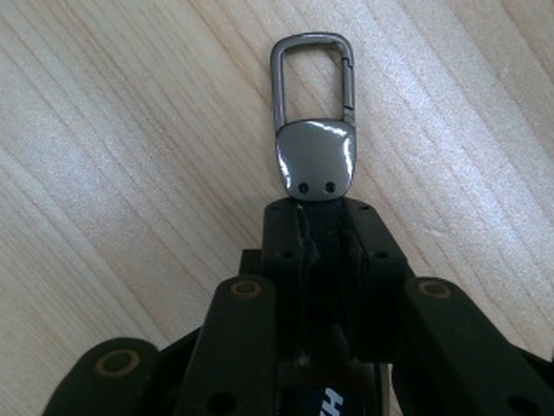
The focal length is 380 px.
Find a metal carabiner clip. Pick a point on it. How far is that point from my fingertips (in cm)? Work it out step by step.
Where the fingertips would meet: pixel (314, 229), depth ≈ 11.2 cm
Metal carabiner clip: pixel (317, 141), depth ≈ 8.1 cm
Forward = object depth - fingertip depth = 8.1 - 11.2 = -3.1 cm
Right of the fingertips ≈ -0.2 cm
Down from the fingertips ≈ -2.1 cm
Straight-line distance = √(forward² + right² + down²) = √((-3.1)² + (-0.2)² + (-2.1)²) = 3.7 cm
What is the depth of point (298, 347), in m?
0.077
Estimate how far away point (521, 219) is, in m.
0.107
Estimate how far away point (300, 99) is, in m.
0.103
